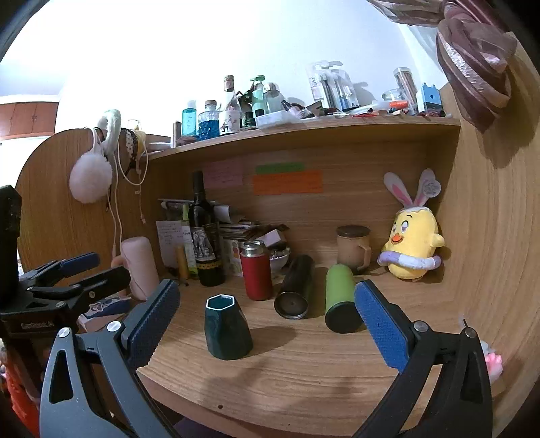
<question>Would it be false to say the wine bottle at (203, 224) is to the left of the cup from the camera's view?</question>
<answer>No</answer>
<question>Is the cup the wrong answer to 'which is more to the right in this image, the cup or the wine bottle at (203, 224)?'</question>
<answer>No</answer>
